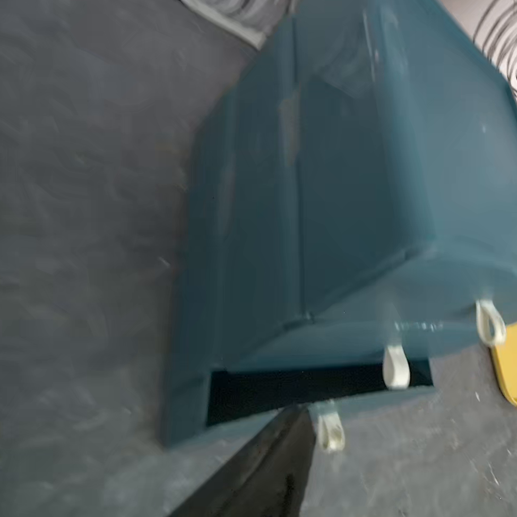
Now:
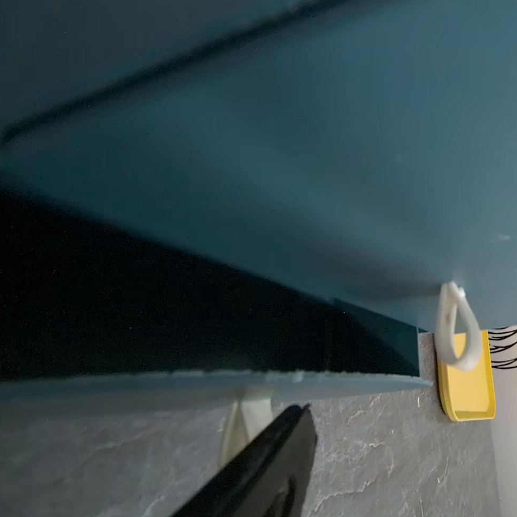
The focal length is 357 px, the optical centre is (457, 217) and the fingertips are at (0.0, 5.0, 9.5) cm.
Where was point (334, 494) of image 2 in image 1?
[408, 462]
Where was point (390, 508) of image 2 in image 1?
[459, 472]
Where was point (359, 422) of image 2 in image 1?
[421, 417]
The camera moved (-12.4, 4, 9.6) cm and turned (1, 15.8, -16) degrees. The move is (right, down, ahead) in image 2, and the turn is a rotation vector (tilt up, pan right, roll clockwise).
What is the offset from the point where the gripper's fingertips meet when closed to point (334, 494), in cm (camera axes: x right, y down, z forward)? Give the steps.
Match in image 1: (408, 462)
Lens distortion: small, but non-square pixels can throw off triangulation
Depth: about 20.8 cm
Right of the camera: about -7.2 cm
Down from the camera: about 15.2 cm
From the fingertips = (right, down, depth) - fingertips = (-7.2, 15.2, 20.8) - (0.0, 5.0, 9.5) = (-7.2, 10.2, 11.3) cm
Between the fingers? no
